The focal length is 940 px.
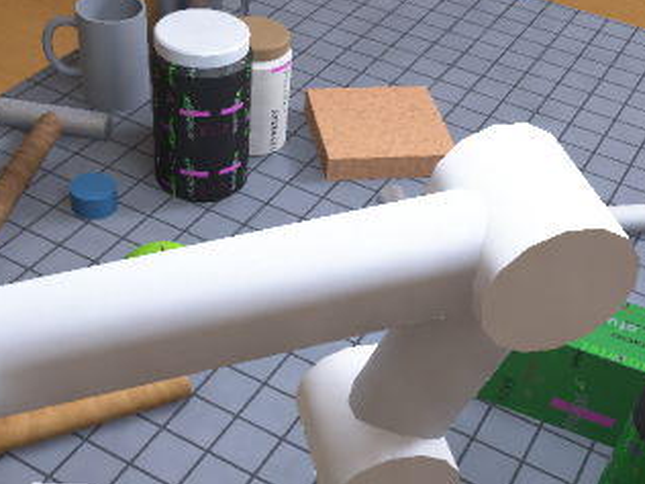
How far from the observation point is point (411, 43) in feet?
3.715

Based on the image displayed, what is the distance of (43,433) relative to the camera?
623 mm

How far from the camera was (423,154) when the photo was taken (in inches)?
35.70

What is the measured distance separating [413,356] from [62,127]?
0.588m

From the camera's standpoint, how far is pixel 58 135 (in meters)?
0.904

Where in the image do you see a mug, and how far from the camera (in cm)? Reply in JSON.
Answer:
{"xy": [107, 50], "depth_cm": 92.3}

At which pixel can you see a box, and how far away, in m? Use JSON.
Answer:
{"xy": [376, 131], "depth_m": 0.930}

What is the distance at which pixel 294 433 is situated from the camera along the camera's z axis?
66.2 cm

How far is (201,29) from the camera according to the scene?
0.796 m

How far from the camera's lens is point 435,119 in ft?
3.139

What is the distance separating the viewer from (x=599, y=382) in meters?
0.651

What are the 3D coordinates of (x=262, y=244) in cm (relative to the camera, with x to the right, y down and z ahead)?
(-2.4, 0.1, 37.6)

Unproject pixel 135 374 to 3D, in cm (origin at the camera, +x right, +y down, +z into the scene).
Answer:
(-7.3, 5.2, 36.4)
